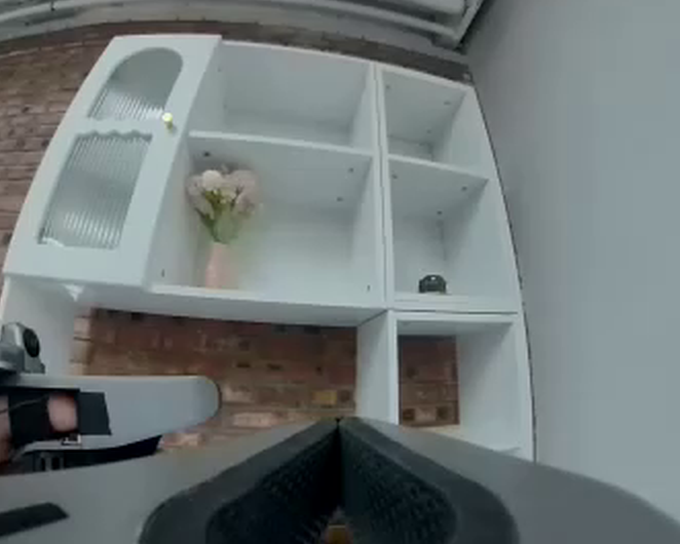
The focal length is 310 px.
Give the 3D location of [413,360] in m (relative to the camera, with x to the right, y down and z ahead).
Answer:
(0.204, 0.244, 0.828)

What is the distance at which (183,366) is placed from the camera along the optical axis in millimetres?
721

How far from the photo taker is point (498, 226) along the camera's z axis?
0.645m

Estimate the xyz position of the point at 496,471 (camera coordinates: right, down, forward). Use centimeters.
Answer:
(4.0, 5.1, 6.7)

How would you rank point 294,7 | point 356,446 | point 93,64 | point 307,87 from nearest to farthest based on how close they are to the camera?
point 356,446 < point 307,87 < point 93,64 < point 294,7

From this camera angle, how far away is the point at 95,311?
2.334 ft

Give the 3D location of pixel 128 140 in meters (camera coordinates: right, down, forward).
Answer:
(-0.424, -0.263, 0.524)

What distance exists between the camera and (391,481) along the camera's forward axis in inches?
2.97

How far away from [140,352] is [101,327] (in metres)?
0.135

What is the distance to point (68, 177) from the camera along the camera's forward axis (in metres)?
0.480

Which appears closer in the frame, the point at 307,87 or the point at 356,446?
the point at 356,446

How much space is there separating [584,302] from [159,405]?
3.158ft

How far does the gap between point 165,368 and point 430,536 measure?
2.694ft

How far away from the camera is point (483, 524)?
47 millimetres

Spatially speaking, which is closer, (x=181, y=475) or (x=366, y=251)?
(x=181, y=475)

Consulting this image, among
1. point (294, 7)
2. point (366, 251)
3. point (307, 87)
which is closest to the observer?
point (366, 251)

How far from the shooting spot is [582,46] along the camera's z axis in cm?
67.5

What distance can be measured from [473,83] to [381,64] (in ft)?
2.812

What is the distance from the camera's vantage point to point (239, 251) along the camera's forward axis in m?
0.758

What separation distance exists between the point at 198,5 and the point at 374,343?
1.581 metres

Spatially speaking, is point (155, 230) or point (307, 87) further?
point (307, 87)

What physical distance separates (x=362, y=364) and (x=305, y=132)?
2.267 ft

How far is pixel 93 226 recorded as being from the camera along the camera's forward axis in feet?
1.526
